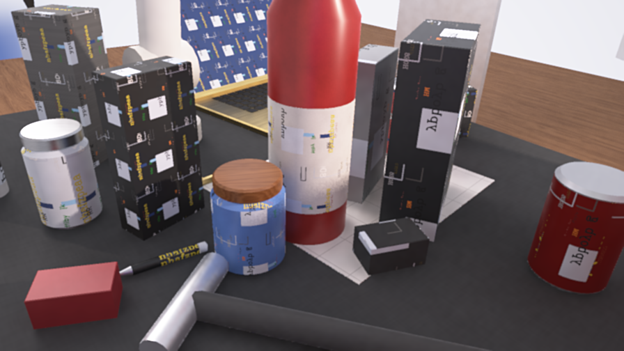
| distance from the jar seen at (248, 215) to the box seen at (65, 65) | 35 cm. |
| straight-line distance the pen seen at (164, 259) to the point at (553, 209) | 38 cm. |
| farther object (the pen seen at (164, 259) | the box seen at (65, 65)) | The box. |
